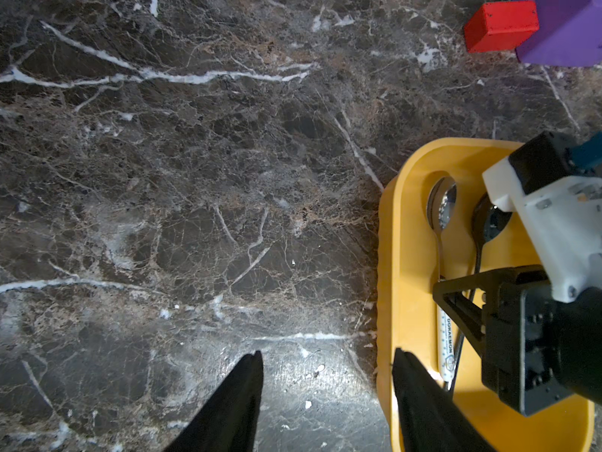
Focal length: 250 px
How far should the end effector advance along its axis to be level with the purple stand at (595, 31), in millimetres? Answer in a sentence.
In the pointing direction, the distance still to close between the jaws and the purple stand at (595, 31) is 229 millimetres.

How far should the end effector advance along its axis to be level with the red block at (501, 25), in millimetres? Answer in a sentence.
In the pointing direction, the distance still to close between the jaws and the red block at (501, 25) is 232 millimetres.

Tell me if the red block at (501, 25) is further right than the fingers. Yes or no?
Yes.

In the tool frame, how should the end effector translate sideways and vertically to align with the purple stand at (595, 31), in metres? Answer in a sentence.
The sideways and vertical offset from the gripper's axis to the purple stand at (595, 31) is 0.259 metres to the right and 0.130 metres up.

